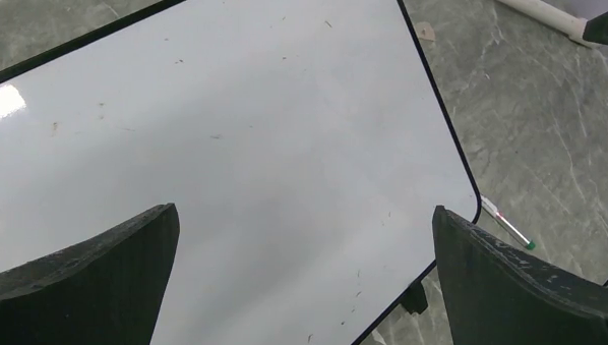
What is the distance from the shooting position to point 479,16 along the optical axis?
629 mm

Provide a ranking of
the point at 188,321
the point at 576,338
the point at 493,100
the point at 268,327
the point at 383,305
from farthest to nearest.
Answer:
1. the point at 493,100
2. the point at 383,305
3. the point at 268,327
4. the point at 188,321
5. the point at 576,338

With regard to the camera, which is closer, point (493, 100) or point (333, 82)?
point (333, 82)

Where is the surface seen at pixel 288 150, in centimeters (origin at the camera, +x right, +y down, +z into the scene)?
(-1.1, -1.7, 32.5)

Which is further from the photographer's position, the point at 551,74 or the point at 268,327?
the point at 551,74

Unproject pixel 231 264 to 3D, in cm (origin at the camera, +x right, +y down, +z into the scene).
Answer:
(-5.0, 6.3, 30.7)

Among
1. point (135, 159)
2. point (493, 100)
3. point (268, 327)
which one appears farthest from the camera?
point (493, 100)

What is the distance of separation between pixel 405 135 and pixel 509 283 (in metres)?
0.30

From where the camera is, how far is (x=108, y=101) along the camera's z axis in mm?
264

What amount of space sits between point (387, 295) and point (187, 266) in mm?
179

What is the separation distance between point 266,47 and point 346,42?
0.229 ft

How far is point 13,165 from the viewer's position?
0.795ft

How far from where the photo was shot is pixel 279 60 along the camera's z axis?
317 mm

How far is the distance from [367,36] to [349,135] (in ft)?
0.27

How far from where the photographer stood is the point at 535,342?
3.00 inches

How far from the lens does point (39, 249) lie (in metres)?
0.25

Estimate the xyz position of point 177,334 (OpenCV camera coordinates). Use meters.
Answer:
(-0.083, 0.106, 0.291)

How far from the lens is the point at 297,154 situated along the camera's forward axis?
0.33 m

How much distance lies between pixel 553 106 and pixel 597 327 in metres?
0.62

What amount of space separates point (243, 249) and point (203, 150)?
7.5 centimetres

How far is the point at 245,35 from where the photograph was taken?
11.94 inches

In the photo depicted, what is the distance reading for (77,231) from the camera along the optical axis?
0.26 metres

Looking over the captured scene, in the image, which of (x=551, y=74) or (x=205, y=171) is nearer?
(x=205, y=171)
